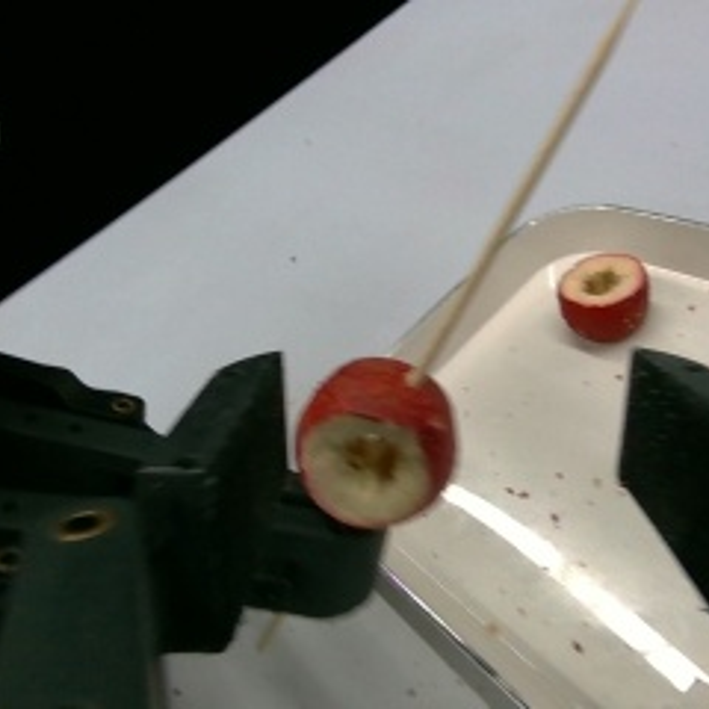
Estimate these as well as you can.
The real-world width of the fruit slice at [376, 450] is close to 3 cm.
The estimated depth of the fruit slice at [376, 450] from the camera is 11 cm.
